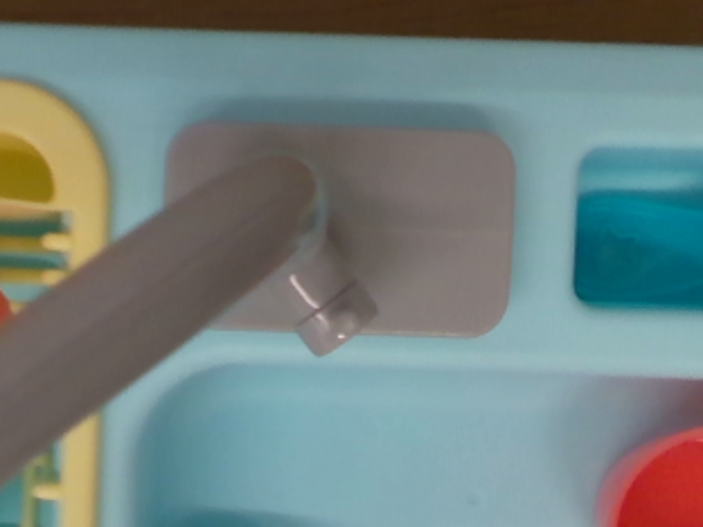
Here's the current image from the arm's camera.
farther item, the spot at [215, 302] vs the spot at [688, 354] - the spot at [688, 354]
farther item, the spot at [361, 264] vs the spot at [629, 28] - the spot at [629, 28]
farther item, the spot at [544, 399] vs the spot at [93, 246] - the spot at [544, 399]
